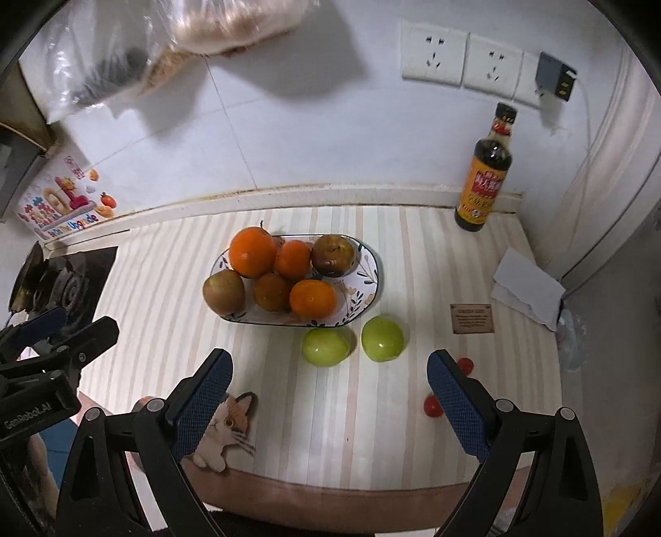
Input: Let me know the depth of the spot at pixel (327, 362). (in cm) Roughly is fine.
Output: 31 cm
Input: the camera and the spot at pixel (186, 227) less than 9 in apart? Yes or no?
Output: no
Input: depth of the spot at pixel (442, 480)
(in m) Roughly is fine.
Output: 0.24 m
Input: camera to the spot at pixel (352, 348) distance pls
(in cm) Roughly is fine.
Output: 35 cm
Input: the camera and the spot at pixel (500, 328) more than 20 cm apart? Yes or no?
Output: yes
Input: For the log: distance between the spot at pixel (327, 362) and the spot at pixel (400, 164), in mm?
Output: 339 mm
